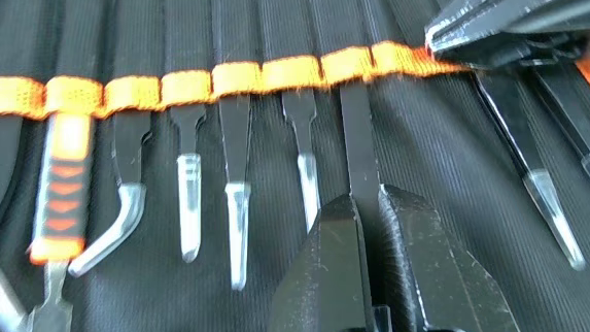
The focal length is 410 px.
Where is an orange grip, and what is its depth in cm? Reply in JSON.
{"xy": [60, 220], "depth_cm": 10.1}
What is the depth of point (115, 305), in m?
0.095
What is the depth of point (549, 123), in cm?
11.8
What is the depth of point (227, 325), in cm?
9.2
